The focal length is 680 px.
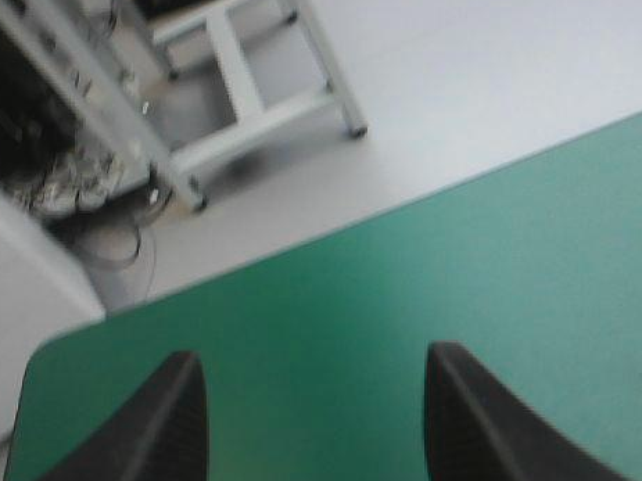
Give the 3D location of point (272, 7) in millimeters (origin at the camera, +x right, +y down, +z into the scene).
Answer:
(-212, -1018, 2959)

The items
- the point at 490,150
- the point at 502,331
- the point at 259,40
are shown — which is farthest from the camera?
the point at 259,40

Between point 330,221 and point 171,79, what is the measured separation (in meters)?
1.307

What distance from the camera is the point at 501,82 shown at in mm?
2074

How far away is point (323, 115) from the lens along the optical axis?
2.293 m

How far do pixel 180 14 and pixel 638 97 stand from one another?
7.183 feet

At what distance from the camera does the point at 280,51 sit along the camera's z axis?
2650mm

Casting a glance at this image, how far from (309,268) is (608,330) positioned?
24.6 cm

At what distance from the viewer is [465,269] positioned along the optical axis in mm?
547

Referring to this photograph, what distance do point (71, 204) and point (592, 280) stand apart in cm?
199.1

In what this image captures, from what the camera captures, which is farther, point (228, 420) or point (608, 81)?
point (608, 81)

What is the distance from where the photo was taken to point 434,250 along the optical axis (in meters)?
0.571

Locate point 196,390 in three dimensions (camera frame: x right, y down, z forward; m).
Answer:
(-0.020, 0.024, 0.110)

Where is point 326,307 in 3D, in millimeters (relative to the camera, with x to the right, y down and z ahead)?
(5, 55, 570)

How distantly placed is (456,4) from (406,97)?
52.5 cm

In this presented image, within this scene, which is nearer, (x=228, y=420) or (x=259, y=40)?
(x=228, y=420)

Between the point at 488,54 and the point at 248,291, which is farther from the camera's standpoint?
the point at 488,54

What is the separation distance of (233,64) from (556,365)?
2164 millimetres

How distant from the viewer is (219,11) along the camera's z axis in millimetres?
2822

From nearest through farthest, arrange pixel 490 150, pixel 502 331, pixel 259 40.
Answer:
pixel 502 331, pixel 490 150, pixel 259 40

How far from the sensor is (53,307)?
1752 millimetres

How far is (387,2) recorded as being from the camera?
268.0cm

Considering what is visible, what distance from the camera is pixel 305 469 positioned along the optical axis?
482 mm
